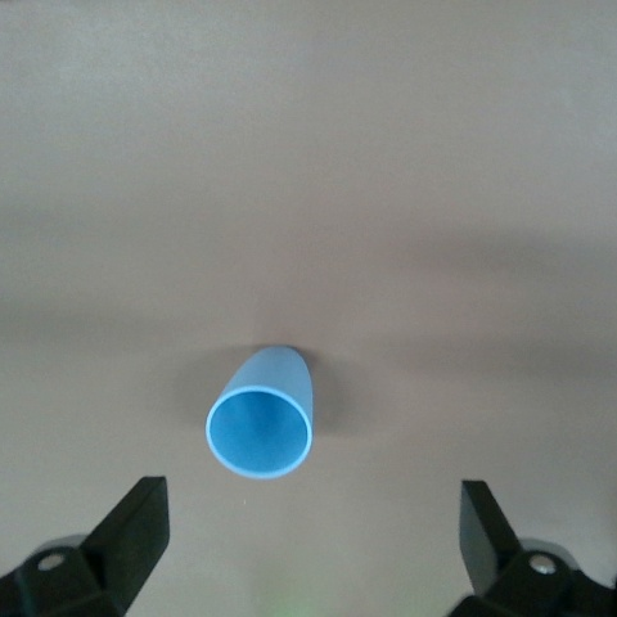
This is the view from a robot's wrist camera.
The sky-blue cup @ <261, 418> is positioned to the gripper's left.
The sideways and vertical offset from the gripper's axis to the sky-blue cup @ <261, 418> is 64 mm left and 64 mm down.
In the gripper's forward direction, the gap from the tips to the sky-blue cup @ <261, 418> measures 261 mm.
